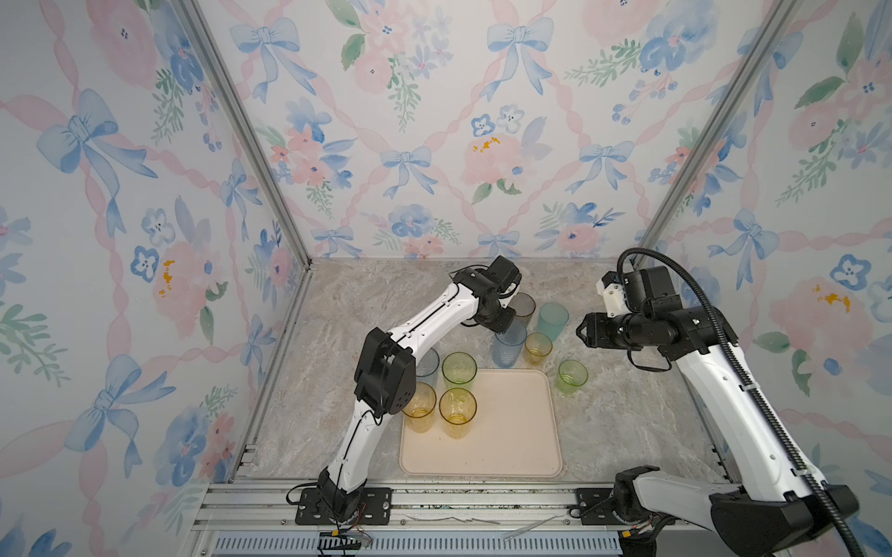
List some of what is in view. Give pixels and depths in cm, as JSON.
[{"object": "small green plastic cup", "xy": [572, 374], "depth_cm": 95.1}, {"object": "tall green plastic cup", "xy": [462, 366], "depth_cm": 80.8}, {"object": "beige plastic tray", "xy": [515, 431], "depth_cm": 86.8}, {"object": "aluminium front rail frame", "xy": [450, 518], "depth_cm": 74.4}, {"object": "small yellow plastic cup", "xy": [538, 345], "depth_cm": 100.2}, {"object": "teal plastic cup", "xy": [553, 316], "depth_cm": 97.0}]
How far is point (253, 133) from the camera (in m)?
0.918
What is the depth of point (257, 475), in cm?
80.0
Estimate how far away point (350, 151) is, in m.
0.976
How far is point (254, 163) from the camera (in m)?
0.954
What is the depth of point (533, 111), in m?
0.905
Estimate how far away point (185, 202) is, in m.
0.707
